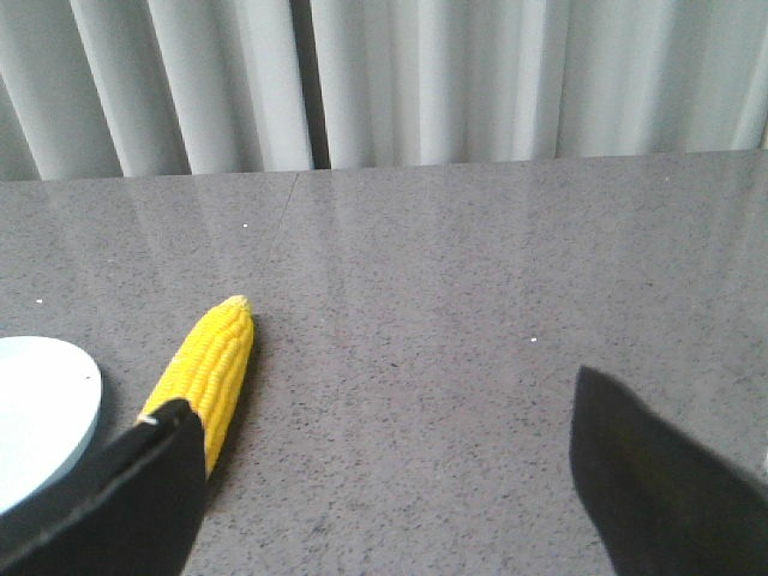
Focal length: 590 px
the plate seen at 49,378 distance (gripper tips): 39.9 cm.
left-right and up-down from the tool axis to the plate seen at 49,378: Left: 24.4 cm, then down: 15.1 cm.
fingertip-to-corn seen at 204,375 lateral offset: Left: 11.4 cm.
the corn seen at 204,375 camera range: 36.9 cm.
